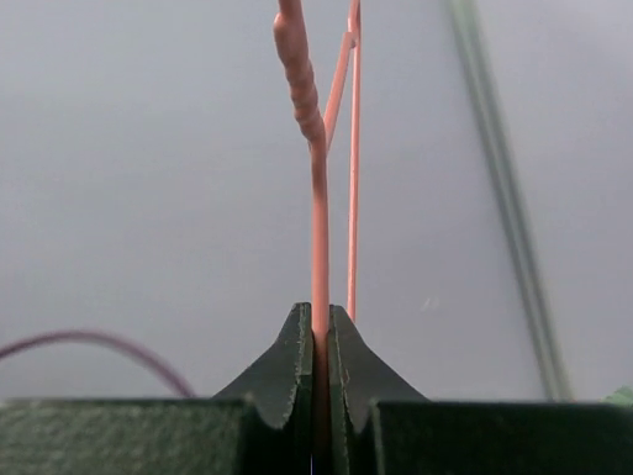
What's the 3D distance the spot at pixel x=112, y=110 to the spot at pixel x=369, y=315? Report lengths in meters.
0.466 m
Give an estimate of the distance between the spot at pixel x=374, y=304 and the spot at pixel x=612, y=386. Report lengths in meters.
0.393 m
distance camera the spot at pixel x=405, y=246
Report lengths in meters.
0.757 m
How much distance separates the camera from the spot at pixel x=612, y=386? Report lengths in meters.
0.728 m
